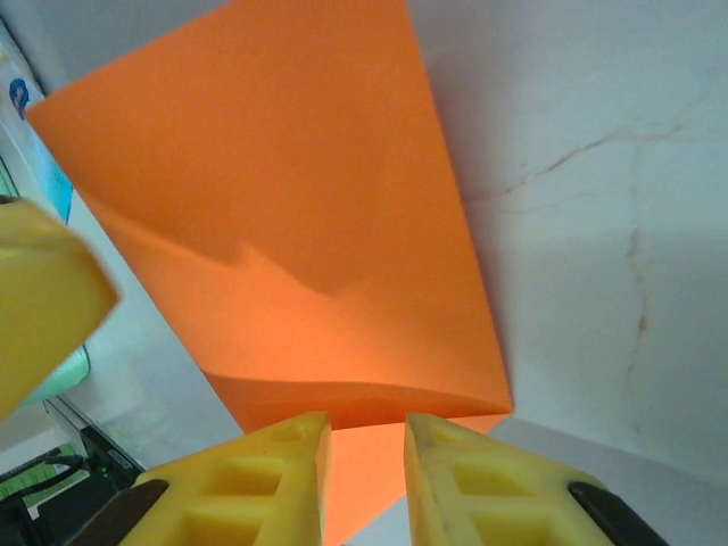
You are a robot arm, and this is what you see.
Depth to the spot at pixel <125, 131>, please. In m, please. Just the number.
0.096
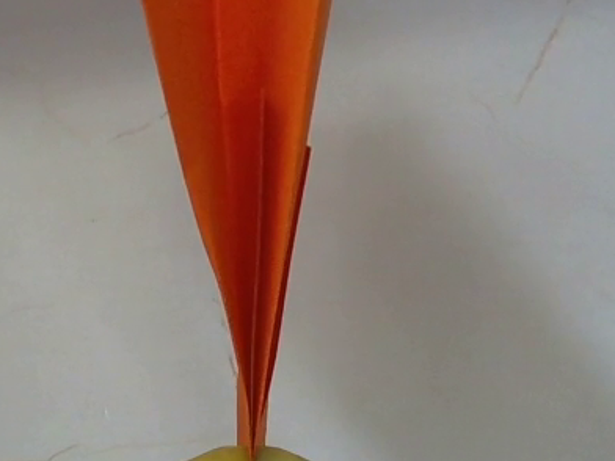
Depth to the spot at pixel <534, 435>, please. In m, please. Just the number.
0.219
